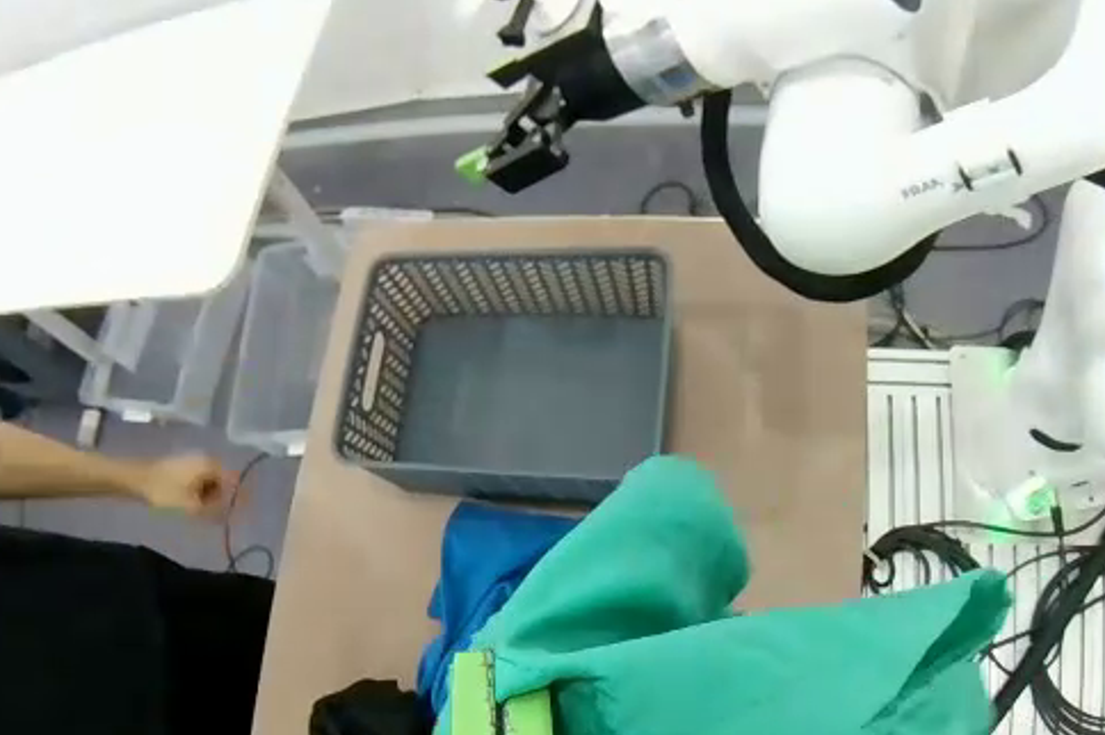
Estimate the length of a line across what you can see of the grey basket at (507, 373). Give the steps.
Real size ≈ 31.9 cm
Edges: (348, 375), (667, 375)
Size in pixels = 667 - 348 = 319 px
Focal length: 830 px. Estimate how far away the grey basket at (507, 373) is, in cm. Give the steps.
Depth = focal length · real size / size in pixels = 830 · 31.9 / 319 = 83.0 cm
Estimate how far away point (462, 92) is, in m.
2.075
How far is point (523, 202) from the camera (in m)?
2.031
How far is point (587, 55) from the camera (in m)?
0.461
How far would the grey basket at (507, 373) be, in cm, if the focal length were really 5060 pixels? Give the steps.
Depth = focal length · real size / size in pixels = 5060 · 31.9 / 319 = 506.0 cm
